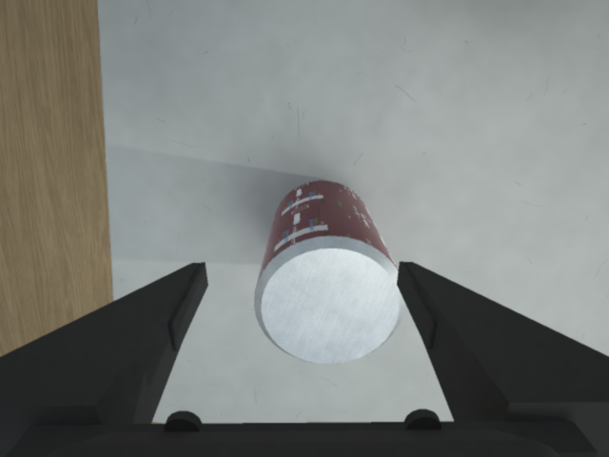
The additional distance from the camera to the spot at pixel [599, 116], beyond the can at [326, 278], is 3.0 inches.
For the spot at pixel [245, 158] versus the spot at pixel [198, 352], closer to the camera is the spot at pixel [245, 158].
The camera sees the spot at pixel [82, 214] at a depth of 41.1 inches.
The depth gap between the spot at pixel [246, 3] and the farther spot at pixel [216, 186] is 1.7 inches.
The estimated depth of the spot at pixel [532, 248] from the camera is 10.6 inches.
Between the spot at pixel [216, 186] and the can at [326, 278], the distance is 5.3 inches.
